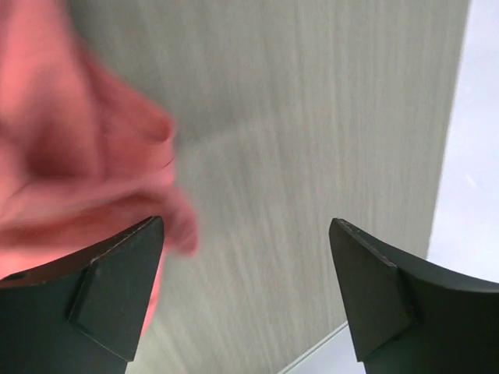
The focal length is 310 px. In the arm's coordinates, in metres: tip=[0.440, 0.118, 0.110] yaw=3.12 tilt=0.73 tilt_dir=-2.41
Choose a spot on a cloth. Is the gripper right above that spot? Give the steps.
Cloth: at (87, 155)
Where the gripper would land: (178, 170)
Offset right in the picture ≈ -0.058 m
Offset up in the picture ≈ 0.026 m
Picture right, in the arm's axes = (cos(yaw), sin(yaw)) = (cos(3.12), sin(3.12)) = (-1.000, 0.022)
Picture up, in the arm's axes = (-sin(yaw), cos(yaw)) = (-0.022, -1.000)
Move = offset right * picture right + offset up * picture up = -0.058 * (-1.000, 0.022) + 0.026 * (-0.022, -1.000) = (0.057, -0.027) m
Target = tip + move = (0.440, 0.118) + (0.057, -0.027) = (0.497, 0.091) m
Length of the move = sqrt(0.057^2 + (-0.027)^2) = 0.063 m
Lined up (within 0.02 m)? 0.063 >= 0.02, so no
